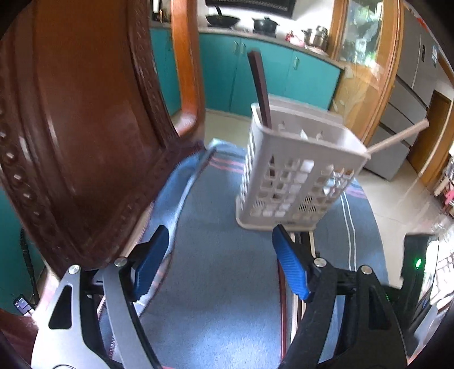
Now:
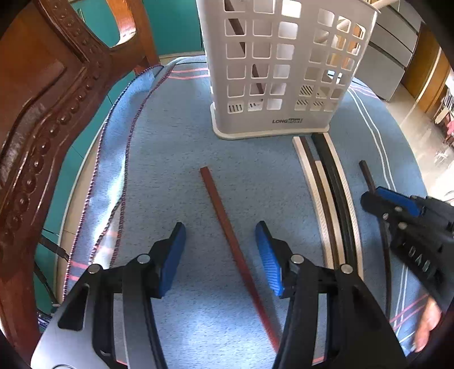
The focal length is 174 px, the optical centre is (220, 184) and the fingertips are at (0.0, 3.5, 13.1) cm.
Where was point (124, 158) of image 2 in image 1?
[173, 225]
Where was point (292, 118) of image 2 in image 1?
[290, 222]
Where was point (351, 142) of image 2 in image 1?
[329, 239]
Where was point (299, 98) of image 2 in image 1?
[301, 204]
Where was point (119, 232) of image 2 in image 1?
[165, 273]
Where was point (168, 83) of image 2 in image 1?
[209, 170]
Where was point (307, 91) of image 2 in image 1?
[308, 200]
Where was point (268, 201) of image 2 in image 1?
[261, 273]
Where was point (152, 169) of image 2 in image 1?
[193, 238]
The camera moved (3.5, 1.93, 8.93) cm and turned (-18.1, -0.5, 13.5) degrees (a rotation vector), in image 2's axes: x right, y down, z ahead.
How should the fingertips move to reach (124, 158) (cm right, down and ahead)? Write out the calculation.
Match in image 1: (173, 225)
Lens distortion: too large to triangulate
Depth ≈ 14.5 cm
Right of the camera ≈ -9.0 cm
Down from the camera ≈ -2.4 cm
Offset = (right, down, depth) - fingertips = (-9.0, -2.4, 14.5) - (0.0, 3.5, 13.1) = (-9.0, -5.9, 1.4) cm
Between the fingers? no
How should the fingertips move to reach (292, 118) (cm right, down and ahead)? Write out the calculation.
Match in image 1: (290, 222)
Lens distortion: too large to triangulate
Depth ≈ 15.4 cm
Right of the camera ≈ 7.3 cm
Down from the camera ≈ -6.6 cm
Offset = (right, down, depth) - fingertips = (7.3, -6.6, 15.4) - (0.0, 3.5, 13.1) = (7.3, -10.1, 2.3) cm
Between the fingers? no
